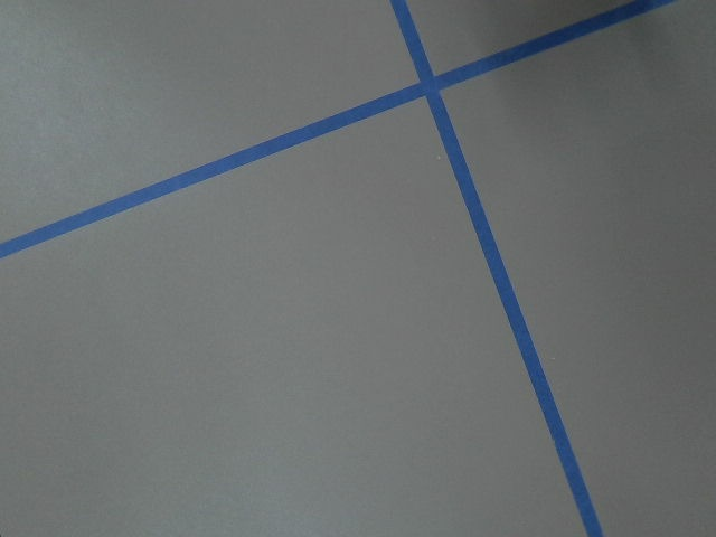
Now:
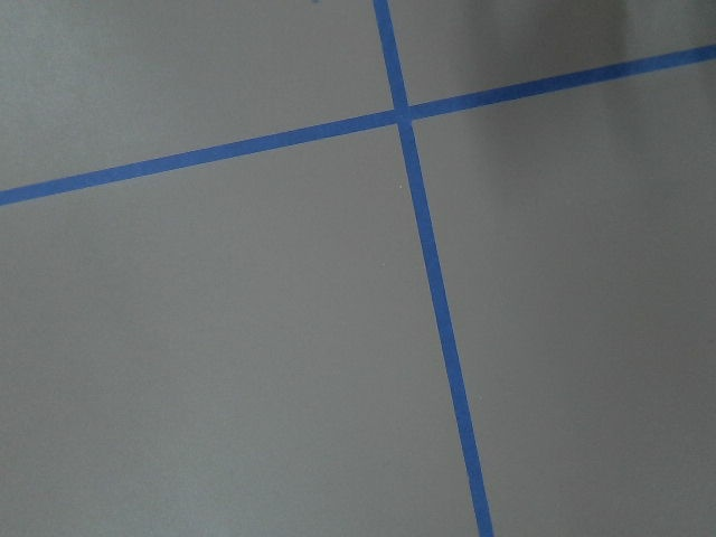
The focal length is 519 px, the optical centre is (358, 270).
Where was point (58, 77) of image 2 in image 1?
[86, 106]
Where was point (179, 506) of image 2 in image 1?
[266, 511]
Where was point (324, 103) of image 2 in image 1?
[350, 87]
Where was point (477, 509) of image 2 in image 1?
[567, 472]
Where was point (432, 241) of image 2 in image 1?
[479, 207]
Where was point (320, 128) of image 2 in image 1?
[349, 112]
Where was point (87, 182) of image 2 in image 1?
[129, 204]
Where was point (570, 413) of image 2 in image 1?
[648, 360]
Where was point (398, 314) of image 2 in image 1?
[456, 287]
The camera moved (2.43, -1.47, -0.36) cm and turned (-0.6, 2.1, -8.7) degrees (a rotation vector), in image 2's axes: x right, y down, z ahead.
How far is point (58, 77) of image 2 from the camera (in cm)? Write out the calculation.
Match in image 1: (86, 106)
Lens distortion: small
Corrected for the turn = (86, 106) rotated by (0.6, -2.1, 8.7) degrees = (90, 55)
Parallax in x = 90 - 58 = 32 px
Pixels from centre = 90 - 358 = -268 px
Depth = (focal length * move right - pixels from centre * move ahead) / parallax = (519 * 2.43 - (-268) * (-0.36)) / 32 = (1261.17 - 96.48) / 32 = 1164.69 / 32 = 36.4 cm
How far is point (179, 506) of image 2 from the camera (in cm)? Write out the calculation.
Match in image 1: (266, 511)
Lens distortion: small
Corrected for the turn = (266, 511) rotated by (0.6, -2.1, 8.7) degrees = (212, 488)
Parallax in x = 212 - 179 = 33 px
Pixels from centre = 212 - 358 = -146 px
Depth = (focal length * move right - pixels from centre * move ahead) / parallax = (519 * 2.43 - (-146) * (-0.36)) / 33 = (1261.17 - 52.56) / 33 = 1208.61 / 33 = 36.6 cm
